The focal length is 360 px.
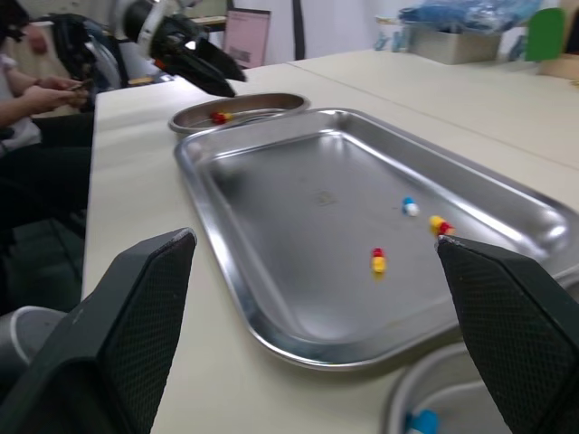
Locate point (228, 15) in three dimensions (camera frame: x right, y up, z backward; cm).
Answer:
(-24.3, 80.2, -137.7)

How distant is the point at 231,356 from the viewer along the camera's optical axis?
175 mm

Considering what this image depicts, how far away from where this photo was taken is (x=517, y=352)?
0.223 feet

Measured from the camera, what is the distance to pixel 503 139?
371 mm

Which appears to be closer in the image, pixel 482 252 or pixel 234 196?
pixel 482 252

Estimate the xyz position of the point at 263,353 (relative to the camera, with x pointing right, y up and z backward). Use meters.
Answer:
(-0.013, -0.067, -0.174)

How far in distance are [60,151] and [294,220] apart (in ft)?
3.350

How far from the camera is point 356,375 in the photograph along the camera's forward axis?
0.160 metres

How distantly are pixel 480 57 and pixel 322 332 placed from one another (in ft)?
2.357

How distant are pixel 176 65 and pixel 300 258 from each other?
28.2 cm

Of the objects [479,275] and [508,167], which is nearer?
[479,275]

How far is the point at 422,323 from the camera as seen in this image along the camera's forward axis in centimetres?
15.3

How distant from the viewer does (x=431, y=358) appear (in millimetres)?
136

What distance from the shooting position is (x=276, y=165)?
1.151 ft

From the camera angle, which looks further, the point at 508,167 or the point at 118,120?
the point at 118,120

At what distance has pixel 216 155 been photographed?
373mm

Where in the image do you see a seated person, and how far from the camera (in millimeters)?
(40, 99), 998 millimeters

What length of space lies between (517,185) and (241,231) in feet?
0.643
